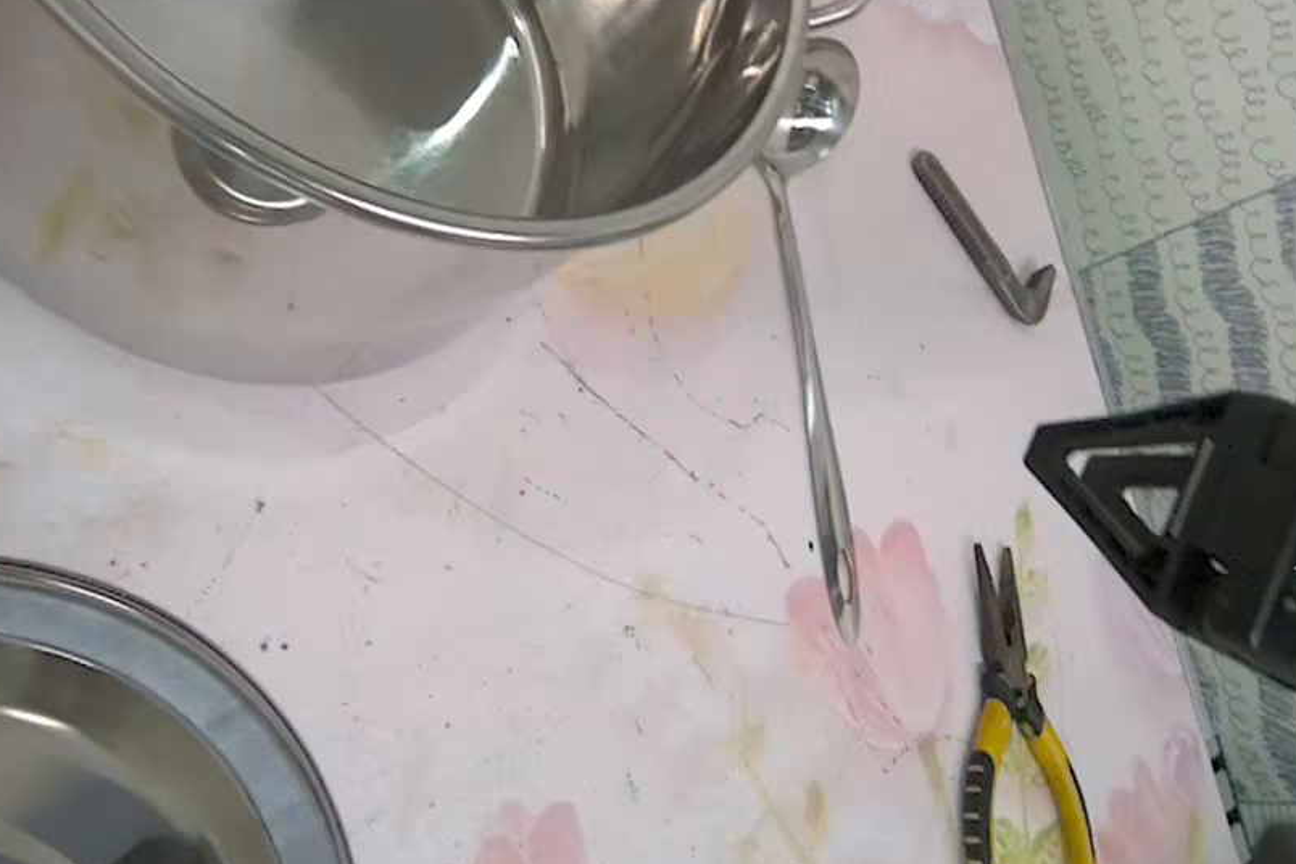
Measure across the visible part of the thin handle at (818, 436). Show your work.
Physical span ~ 22.8 cm
Edges: (777, 167), (851, 642)
Apparent span = sqrt((851 - 777)**2 + (642 - 167)**2) = 481 px
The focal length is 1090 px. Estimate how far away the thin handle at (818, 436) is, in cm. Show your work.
Distance = focal length * physical span / apparent span = 1090 * 22.8 / 481 = 51.7 cm
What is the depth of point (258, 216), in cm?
26.7
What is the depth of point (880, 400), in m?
0.579
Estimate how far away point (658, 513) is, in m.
0.471
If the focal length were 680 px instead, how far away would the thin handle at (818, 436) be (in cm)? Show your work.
Distance = focal length * physical span / apparent span = 680 * 22.8 / 481 = 32.2 cm
